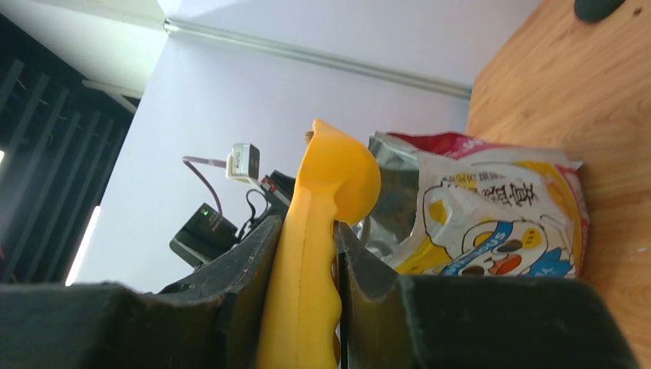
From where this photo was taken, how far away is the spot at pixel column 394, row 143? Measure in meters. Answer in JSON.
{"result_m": 0.314}
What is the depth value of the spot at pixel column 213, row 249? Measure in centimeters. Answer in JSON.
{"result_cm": 37.8}
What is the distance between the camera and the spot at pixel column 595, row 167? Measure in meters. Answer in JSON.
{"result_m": 0.396}
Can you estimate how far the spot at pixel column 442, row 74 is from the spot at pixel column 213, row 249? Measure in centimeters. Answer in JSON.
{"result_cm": 83.2}
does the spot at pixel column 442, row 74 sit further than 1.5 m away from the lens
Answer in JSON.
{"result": false}
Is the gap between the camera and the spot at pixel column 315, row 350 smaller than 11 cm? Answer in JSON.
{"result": true}
